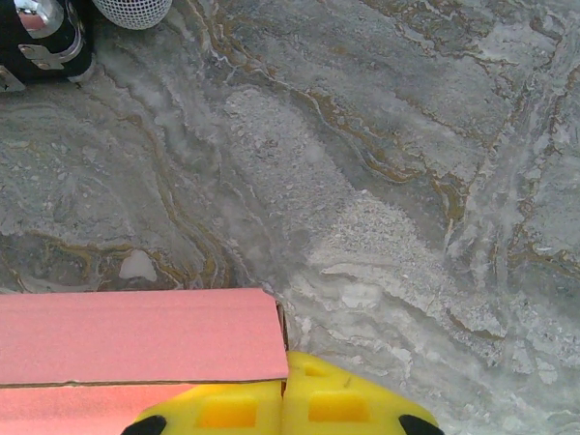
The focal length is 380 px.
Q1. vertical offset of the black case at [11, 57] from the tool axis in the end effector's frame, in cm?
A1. up by 7.1

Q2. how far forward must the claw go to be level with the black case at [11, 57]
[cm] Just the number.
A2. 14.6

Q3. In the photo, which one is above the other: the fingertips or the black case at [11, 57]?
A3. the black case at [11, 57]

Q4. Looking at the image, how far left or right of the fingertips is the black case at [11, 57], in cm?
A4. left by 13.9

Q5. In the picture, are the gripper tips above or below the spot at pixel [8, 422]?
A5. above

